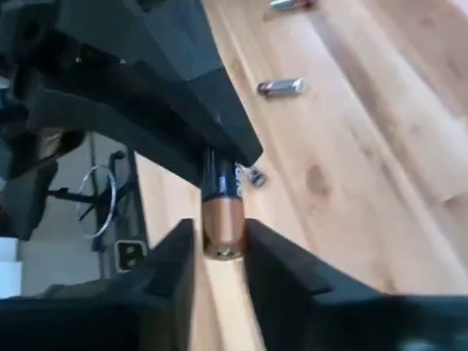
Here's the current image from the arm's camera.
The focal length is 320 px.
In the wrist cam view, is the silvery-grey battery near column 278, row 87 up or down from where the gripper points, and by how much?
Go 2.5 centimeters up.
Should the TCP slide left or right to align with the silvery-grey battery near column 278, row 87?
Confirmed: right.
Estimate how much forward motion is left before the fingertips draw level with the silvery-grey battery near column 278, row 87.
The silvery-grey battery near column 278, row 87: 25.6 centimeters.
